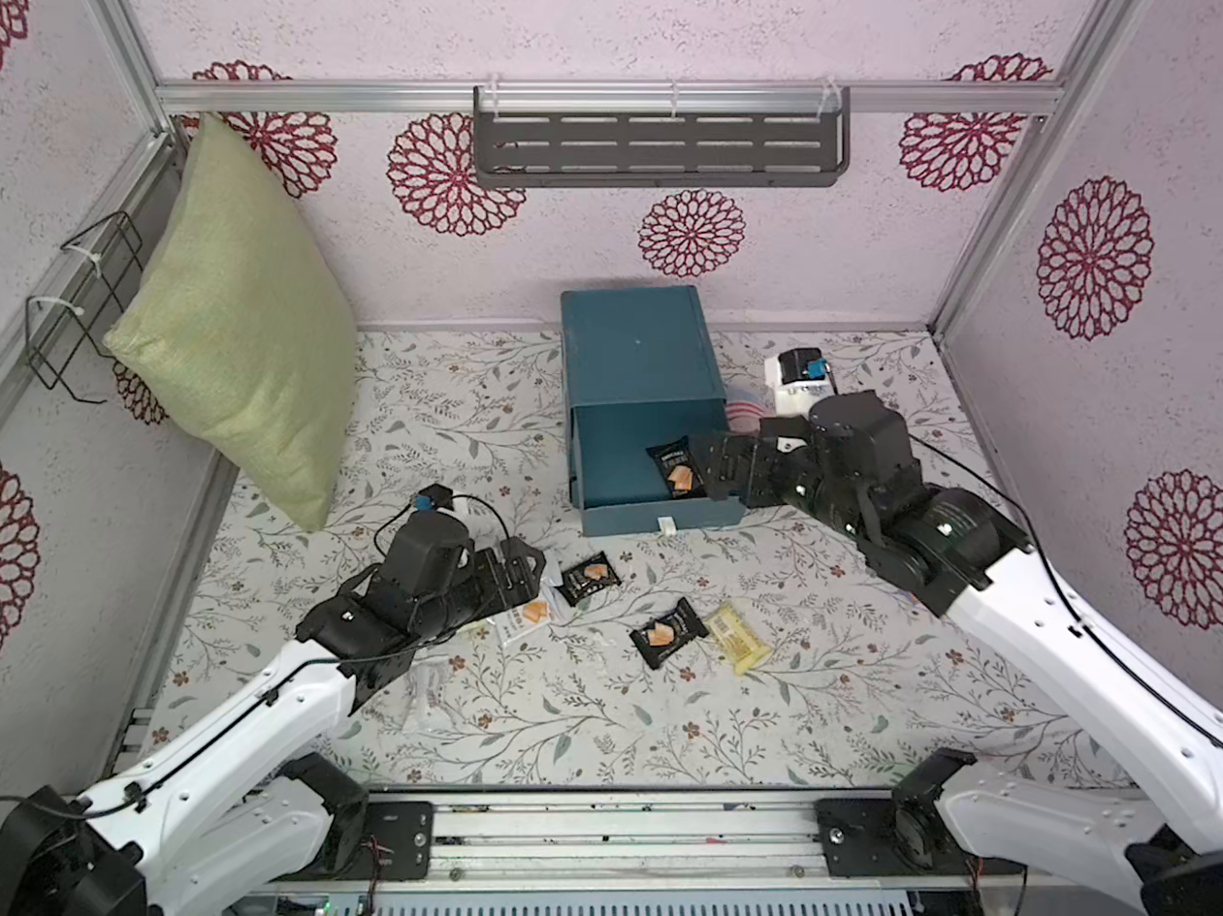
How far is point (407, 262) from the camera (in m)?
1.19
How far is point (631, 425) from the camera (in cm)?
91.9
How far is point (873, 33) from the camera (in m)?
0.91
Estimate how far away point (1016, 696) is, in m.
0.85
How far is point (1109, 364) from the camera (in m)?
0.91
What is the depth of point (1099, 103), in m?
0.93
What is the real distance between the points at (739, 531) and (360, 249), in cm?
73.1
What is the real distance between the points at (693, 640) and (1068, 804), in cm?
41.4
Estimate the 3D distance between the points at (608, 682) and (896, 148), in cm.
84.3
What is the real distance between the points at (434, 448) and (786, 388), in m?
0.60
